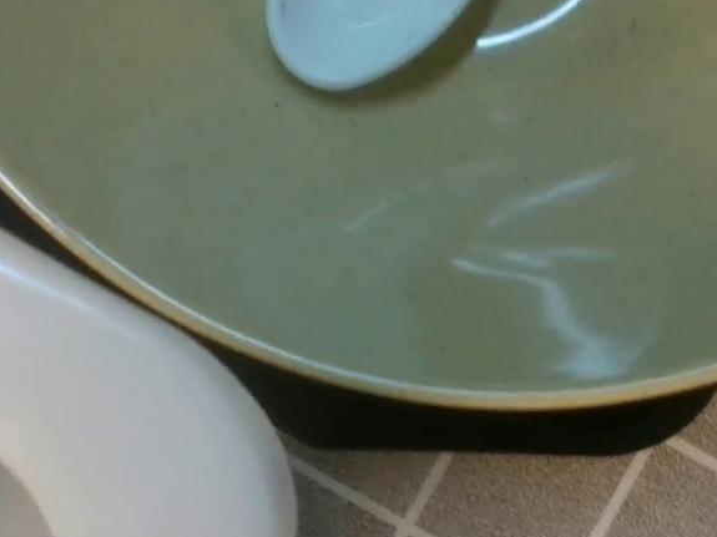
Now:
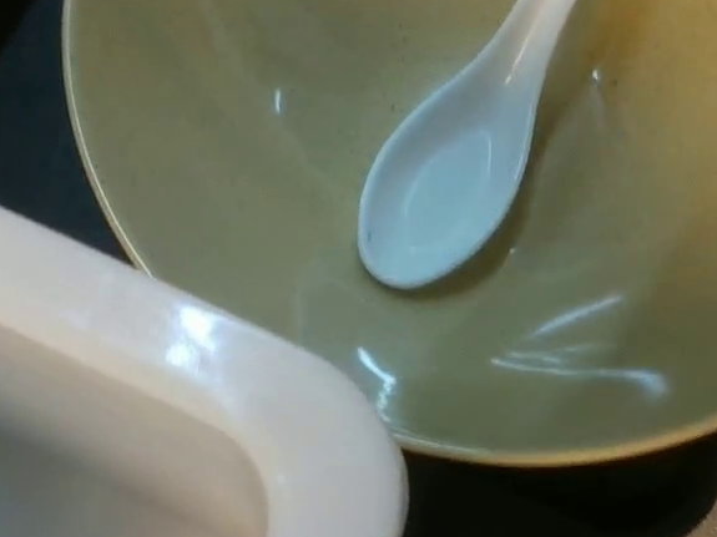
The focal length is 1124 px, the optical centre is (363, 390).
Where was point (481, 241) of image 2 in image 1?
[442, 26]
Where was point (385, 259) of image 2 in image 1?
[306, 42]
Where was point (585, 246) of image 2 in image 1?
[578, 34]
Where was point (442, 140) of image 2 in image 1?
out of view
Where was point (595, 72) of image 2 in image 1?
out of view
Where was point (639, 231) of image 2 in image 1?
[653, 20]
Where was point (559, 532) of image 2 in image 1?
[511, 426]
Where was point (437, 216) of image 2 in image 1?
out of view
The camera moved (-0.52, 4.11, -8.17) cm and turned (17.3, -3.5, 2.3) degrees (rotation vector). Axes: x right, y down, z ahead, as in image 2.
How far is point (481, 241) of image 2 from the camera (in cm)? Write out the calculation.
Same point in image 1: (442, 26)
Lens distortion: small
Corrected for the turn = (442, 26) rotated by (-17.3, 3.5, -2.3) degrees = (499, 372)
Shift in y = 372 − 241 = 131 px
Pixels from centre = 372 − 390 = -18 px
Depth = (focal length × move down − pixels from centre × move ahead) ÷ shift = (1124 × 4.11 − (-18) × (-8.17)) ÷ 131 = (4619.64 − 147.06) ÷ 131 = 4472.58 ÷ 131 = 34.1 cm
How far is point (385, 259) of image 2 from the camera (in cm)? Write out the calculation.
Same point in image 1: (306, 42)
Lens distortion: small
Corrected for the turn = (306, 42) rotated by (-17.3, 3.5, -2.3) degrees = (370, 393)
Shift in y = 393 − 259 = 134 px
Pixels from centre = 393 − 390 = 3 px
Depth = (focal length × move down − pixels from centre × move ahead) ÷ shift = (1124 × 4.11 − 3 × (-8.17)) ÷ 134 = (4619.64 − (-24.51)) ÷ 134 = 4644.15 ÷ 134 = 34.7 cm
